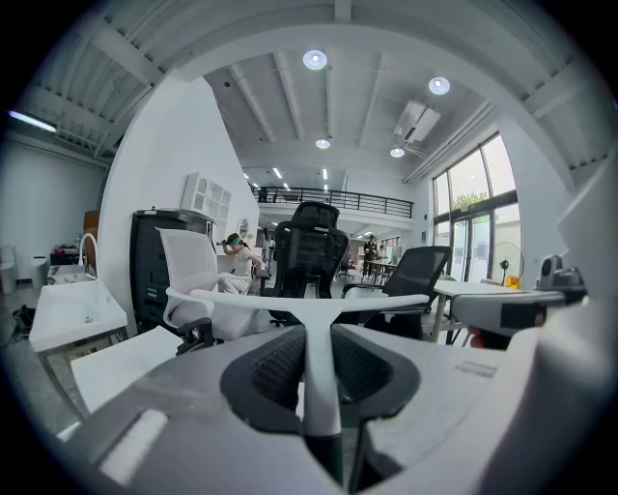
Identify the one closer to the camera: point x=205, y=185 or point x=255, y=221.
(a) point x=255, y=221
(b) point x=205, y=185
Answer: b
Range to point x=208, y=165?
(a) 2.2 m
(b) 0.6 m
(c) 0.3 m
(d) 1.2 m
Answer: a
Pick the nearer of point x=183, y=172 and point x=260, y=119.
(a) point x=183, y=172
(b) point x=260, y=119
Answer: a
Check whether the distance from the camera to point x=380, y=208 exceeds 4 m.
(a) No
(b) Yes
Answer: b
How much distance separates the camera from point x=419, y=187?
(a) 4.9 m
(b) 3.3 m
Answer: a
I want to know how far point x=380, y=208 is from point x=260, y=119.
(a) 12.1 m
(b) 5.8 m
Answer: b
